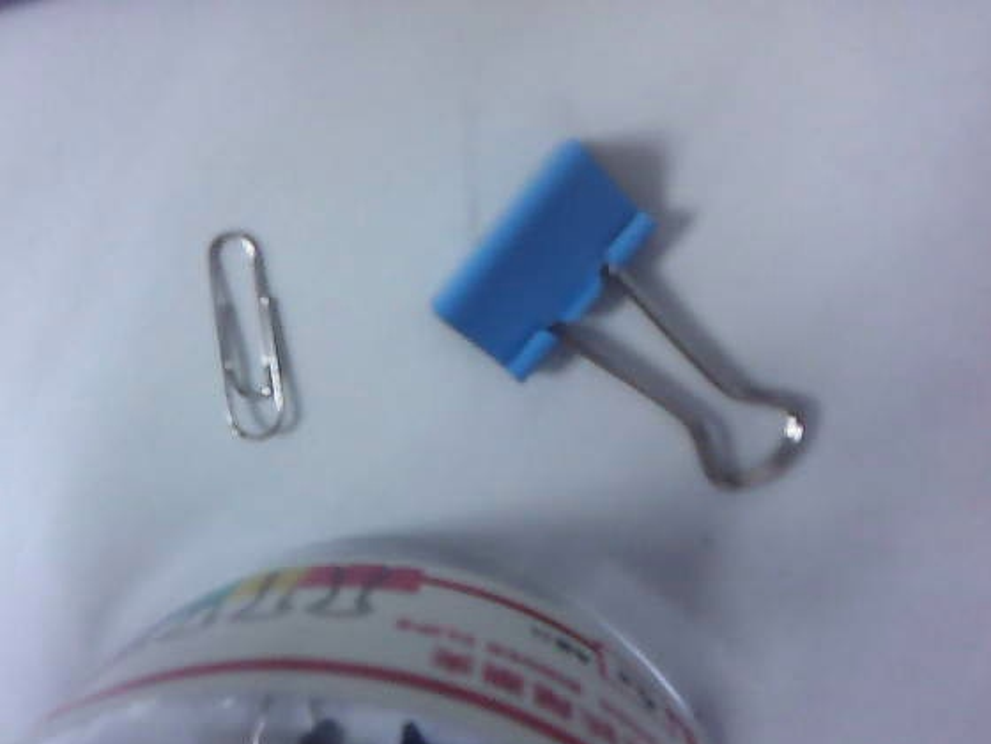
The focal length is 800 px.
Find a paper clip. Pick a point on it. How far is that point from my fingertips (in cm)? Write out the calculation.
Where the fingertips would meet: at (373, 736), depth ≈ 9.6 cm
Paper clip: at (248, 335), depth ≈ 11.0 cm
Forward = object depth - fingertip depth = 11.0 - 9.6 = 1.4 cm
Right of the fingertips ≈ -1.8 cm
Down from the fingertips ≈ -4.9 cm
Distance = √(forward² + right² + down²) = √(1.4² + (-1.8)² + (-4.9)²) = 5.4 cm
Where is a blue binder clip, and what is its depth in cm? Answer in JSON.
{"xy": [554, 257], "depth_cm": 9.7}
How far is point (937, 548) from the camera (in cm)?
10.4
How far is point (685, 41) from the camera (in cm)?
9.8
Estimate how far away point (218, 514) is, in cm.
11.5
